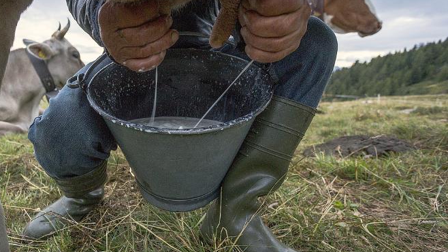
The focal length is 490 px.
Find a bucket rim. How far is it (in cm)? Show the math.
Position in the image: (180, 131)
Endpoints: (93, 109), (269, 102)
Apparent size = √((269 - 93)² + (109 - 102)²) = 176 px
True size ≈ 25.5 cm
Depth = focal length · true size / apparent size = 490 · 25.5 / 176 = 71.0 cm
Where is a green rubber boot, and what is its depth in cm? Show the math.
Position in the image: (69, 203)
Endpoints: (26, 240), (106, 171)
Apparent size = √((106 - 26)² + (240 - 171)²) = 106 px
True size ≈ 22.3 cm
Depth = focal length · true size / apparent size = 490 · 22.3 / 106 = 103.1 cm
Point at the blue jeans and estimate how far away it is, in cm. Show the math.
Position in the image: (94, 142)
Endpoints: (34, 145), (336, 52)
Apparent size = √((336 - 34)² + (145 - 52)²) = 316 px
True size ≈ 59.2 cm
Depth = focal length · true size / apparent size = 490 · 59.2 / 316 = 91.8 cm
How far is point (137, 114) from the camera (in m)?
0.957
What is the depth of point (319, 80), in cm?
87.9
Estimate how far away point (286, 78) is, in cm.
88.8
